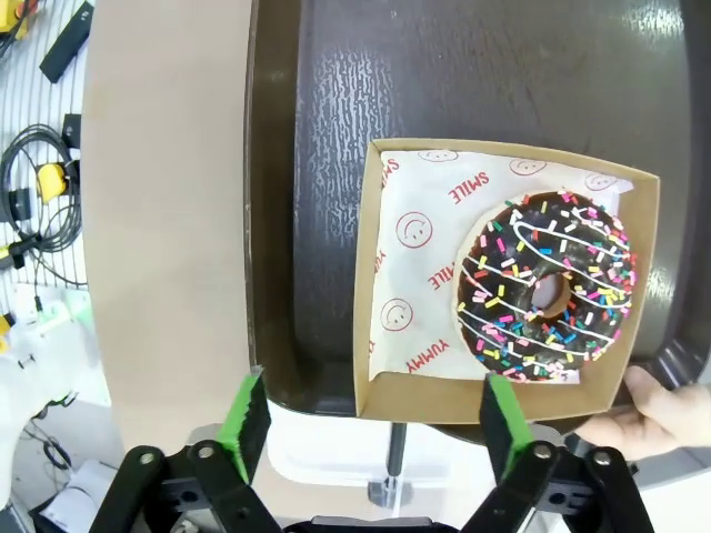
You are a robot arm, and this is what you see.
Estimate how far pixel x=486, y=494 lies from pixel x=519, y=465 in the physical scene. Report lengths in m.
Roughly 0.528 m
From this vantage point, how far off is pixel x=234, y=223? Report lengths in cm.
Roughly 42.1 cm
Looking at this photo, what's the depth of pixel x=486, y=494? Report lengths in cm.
Roughly 51.3 cm
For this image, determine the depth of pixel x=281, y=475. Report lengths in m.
Roughly 0.512 m
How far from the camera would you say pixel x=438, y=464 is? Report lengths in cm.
Roughly 49.0 cm
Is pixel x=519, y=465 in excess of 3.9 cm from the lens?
Yes
